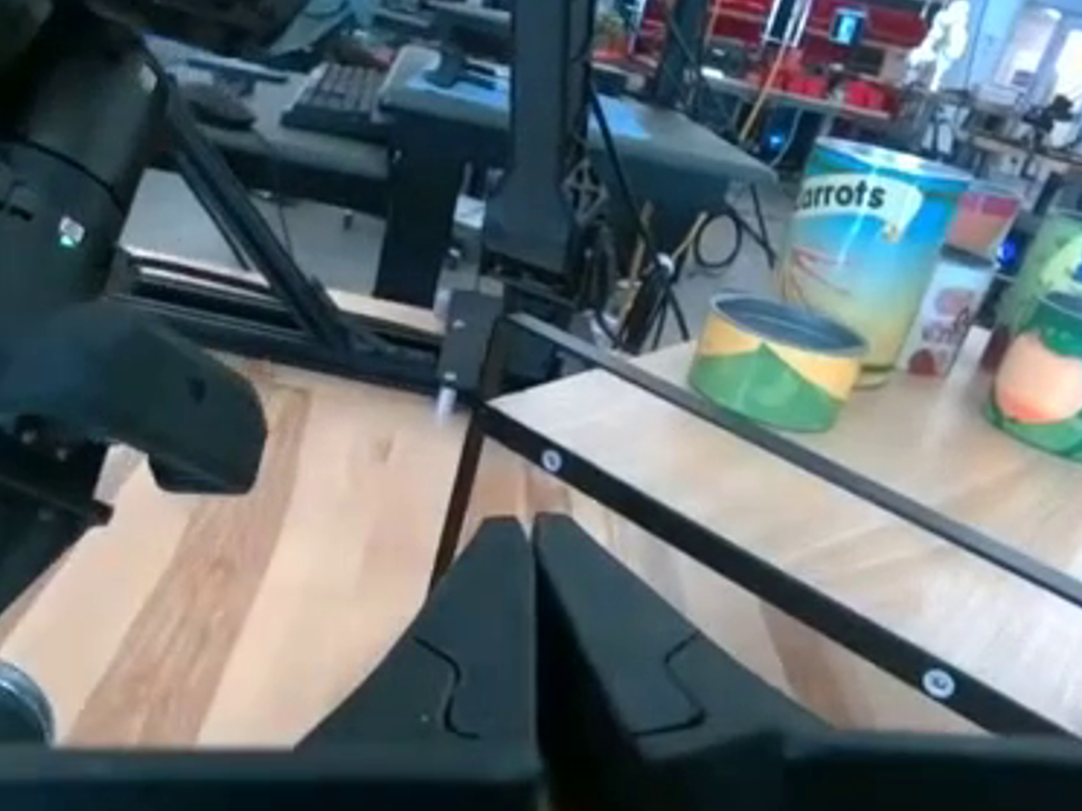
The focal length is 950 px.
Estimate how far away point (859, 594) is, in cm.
27.0
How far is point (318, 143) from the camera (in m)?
1.106
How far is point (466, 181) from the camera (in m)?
1.102
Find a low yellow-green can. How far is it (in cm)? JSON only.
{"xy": [775, 367], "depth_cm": 36.3}
